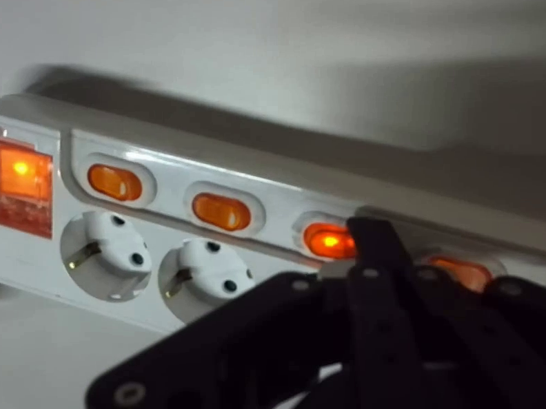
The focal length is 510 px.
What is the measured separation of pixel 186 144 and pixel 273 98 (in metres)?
0.040

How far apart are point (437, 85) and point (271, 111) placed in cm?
6.3

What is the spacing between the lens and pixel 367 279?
0.411 feet

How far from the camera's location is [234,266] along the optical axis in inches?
7.82

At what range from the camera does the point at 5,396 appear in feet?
0.991

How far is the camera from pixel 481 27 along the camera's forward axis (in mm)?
173

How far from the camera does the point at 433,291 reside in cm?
12.1

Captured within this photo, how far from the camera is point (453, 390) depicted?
0.091 metres

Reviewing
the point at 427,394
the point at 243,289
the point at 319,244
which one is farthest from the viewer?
the point at 243,289

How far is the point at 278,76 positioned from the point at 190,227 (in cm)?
6.8

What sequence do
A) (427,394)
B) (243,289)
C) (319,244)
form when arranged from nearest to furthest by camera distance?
(427,394), (319,244), (243,289)

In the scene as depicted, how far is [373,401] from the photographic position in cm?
7.6

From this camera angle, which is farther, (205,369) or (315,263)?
(315,263)

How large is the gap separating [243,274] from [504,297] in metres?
0.105

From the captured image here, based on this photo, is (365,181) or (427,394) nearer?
(427,394)

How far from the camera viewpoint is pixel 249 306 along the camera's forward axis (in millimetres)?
112

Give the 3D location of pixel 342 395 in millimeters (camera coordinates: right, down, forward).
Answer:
(12, 33, 89)

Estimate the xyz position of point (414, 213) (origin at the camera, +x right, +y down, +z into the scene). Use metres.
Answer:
(0.045, 0.003, 0.161)

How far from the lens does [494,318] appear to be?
0.335 feet

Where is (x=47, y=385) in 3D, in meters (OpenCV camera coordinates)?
(-0.127, 0.103, 0.290)

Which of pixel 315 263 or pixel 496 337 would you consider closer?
pixel 496 337

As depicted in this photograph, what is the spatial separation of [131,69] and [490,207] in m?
0.154

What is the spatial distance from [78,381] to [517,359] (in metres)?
0.255
